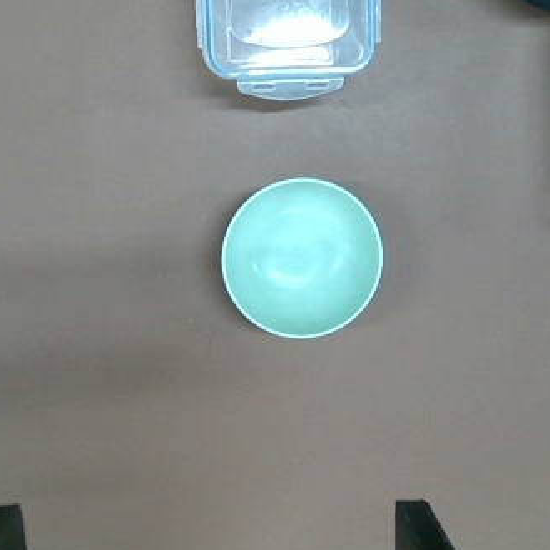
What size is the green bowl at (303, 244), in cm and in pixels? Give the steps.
Actual span: about 13.5 cm
Edge pixels: (225, 277), (379, 239)
Span in pixels = sqrt((379 - 225)^2 + (277 - 239)^2) = 159 px
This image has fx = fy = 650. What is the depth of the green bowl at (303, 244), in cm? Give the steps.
Distance = focal length * actual span / span in pixels = 650 * 13.5 / 159 = 55.2 cm
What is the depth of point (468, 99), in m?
0.573
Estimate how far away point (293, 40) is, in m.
0.490
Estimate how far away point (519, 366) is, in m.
0.614
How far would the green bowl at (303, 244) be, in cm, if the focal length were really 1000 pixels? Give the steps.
Distance = focal length * actual span / span in pixels = 1000 * 13.5 / 159 = 84.9 cm
